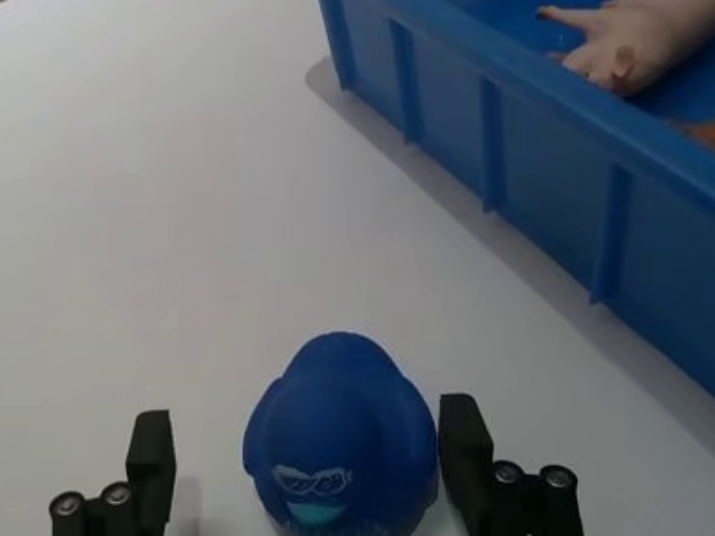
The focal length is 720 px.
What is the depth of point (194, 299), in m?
0.230
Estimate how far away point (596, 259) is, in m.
0.187
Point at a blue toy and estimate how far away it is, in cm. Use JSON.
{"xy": [337, 444], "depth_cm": 14.7}
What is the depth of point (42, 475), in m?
0.195
